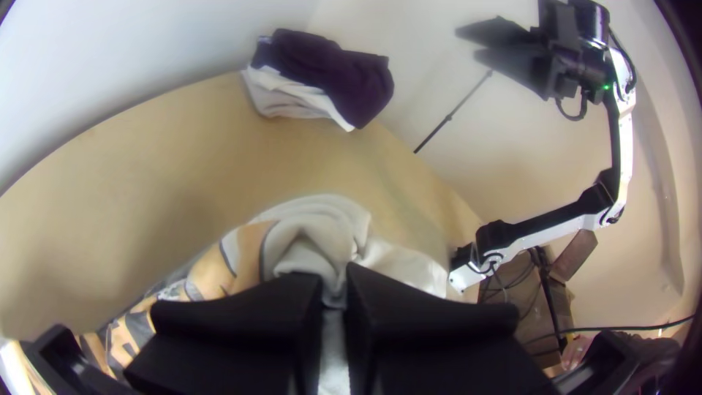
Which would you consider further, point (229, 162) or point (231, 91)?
point (231, 91)

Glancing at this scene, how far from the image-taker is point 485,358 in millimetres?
33

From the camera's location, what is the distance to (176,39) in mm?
444

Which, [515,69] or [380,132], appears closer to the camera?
[515,69]

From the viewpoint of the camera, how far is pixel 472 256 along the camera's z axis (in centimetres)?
43.5

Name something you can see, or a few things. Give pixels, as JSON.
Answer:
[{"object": "shirt", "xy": [311, 245]}]

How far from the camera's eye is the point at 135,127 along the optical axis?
12.14 inches

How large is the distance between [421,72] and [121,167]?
1254mm

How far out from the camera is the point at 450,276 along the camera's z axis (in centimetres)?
45.9

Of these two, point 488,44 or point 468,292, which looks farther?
point 468,292

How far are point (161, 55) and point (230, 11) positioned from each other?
22.9 centimetres

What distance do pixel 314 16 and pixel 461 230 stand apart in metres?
0.96

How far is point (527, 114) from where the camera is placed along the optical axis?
86.8cm

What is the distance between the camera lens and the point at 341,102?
0.49m

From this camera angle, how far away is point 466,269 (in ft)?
1.43

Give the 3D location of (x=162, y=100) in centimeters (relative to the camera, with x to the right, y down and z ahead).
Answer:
(-31.8, -19.0, 36.4)

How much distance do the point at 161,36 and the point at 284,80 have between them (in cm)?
35.4

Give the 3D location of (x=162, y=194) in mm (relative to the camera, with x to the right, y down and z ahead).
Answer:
(-229, -10, 284)
